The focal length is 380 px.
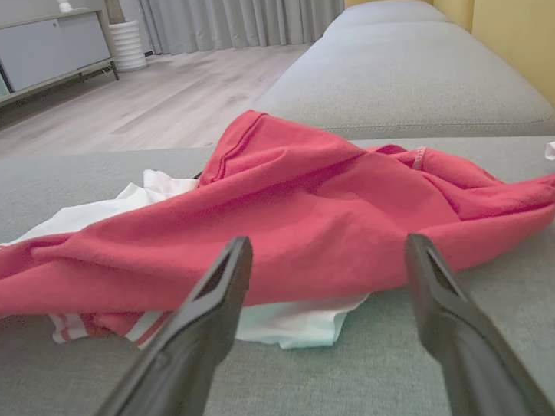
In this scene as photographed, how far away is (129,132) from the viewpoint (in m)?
1.857

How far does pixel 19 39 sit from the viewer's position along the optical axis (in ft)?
7.321

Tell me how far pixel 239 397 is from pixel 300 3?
12.248 ft

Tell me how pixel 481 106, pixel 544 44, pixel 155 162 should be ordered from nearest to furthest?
pixel 155 162 < pixel 481 106 < pixel 544 44

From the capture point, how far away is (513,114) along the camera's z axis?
53.8 cm

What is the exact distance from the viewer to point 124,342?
0.717 ft

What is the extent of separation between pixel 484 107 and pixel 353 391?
1.757ft

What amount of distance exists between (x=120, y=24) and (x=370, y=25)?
245.6 centimetres

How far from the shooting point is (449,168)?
25.4 cm

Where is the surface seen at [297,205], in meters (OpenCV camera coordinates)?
(0.011, -0.001, 0.209)

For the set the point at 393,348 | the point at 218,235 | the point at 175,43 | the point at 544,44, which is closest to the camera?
the point at 393,348

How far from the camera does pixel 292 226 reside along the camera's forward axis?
201mm

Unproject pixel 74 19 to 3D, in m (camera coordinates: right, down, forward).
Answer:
(-1.305, -1.222, 2.604)

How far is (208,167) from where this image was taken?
0.254 m

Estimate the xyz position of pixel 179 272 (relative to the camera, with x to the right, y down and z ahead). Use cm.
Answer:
(-4.6, 3.1, 18.7)

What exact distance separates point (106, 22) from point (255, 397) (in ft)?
10.804

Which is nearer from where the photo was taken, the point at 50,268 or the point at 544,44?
the point at 50,268

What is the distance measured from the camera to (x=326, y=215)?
0.197 m

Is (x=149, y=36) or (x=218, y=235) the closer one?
(x=218, y=235)

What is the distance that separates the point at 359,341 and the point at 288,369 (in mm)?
39

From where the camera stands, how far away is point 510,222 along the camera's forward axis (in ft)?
0.650

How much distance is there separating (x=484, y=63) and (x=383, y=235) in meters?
0.717

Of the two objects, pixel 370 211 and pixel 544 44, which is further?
pixel 544 44
